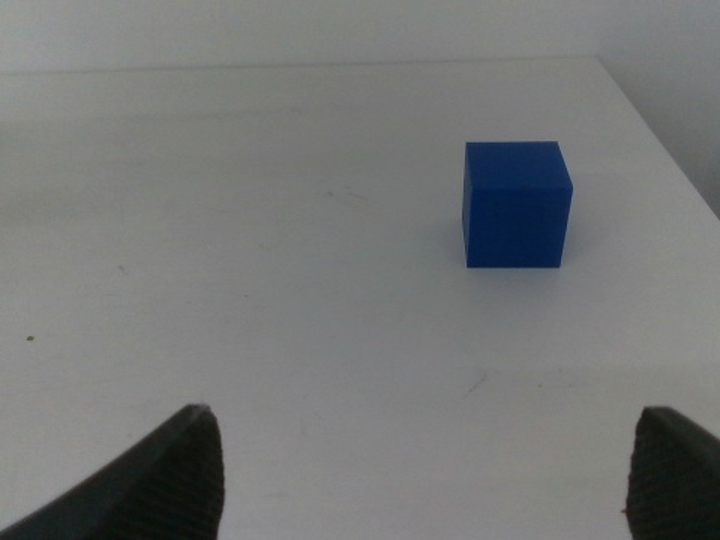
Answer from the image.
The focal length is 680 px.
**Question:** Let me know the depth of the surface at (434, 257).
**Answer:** about 37.9 centimetres

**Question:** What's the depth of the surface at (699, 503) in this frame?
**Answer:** about 9.3 centimetres

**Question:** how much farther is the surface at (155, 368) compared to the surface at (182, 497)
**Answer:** about 22.2 centimetres

